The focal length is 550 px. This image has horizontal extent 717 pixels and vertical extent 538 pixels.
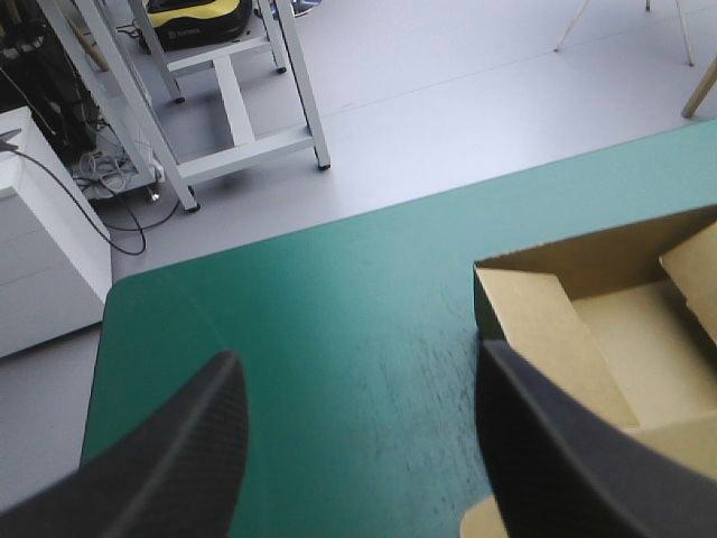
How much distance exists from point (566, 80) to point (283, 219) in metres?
1.360

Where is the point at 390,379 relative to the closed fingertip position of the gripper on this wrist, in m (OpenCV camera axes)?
(0.039, 0.124, 0.504)

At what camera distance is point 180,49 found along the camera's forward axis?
323.3 cm

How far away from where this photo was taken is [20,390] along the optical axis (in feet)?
5.671

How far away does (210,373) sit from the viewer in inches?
4.06

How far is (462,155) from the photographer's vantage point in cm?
216.4

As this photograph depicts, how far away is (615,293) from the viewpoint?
2.132 feet

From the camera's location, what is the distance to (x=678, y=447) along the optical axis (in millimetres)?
421

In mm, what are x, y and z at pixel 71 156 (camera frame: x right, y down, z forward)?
(-1114, -336, 2202)

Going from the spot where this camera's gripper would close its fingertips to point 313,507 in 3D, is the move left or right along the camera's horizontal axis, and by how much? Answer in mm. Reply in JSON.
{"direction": "left", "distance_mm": 41}

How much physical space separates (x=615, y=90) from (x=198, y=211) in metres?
1.757

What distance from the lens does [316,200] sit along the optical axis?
212.6 cm

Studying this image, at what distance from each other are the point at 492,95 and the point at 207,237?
1346 mm

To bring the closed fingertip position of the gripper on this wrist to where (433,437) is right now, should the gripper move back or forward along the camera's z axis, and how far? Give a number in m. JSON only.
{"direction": "forward", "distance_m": 0.448}

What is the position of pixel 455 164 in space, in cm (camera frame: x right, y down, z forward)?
(38.9, -29.8, 213.3)

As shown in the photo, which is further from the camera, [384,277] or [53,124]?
[53,124]

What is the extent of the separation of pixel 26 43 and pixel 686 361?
222.9cm

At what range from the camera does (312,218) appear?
2058mm

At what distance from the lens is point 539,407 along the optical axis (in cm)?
8.8

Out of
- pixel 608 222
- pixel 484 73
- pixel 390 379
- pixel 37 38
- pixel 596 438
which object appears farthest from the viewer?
pixel 484 73

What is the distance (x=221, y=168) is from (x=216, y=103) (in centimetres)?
79.1

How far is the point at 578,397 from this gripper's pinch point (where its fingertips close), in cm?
41.4

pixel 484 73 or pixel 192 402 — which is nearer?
pixel 192 402

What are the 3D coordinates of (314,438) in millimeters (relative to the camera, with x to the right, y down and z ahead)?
(-43, 210, 591)

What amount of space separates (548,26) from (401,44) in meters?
0.723

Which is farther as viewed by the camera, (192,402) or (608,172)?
(608,172)

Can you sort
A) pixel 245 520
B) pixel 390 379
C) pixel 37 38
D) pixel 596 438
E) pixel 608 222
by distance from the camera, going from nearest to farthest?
pixel 596 438, pixel 245 520, pixel 390 379, pixel 608 222, pixel 37 38
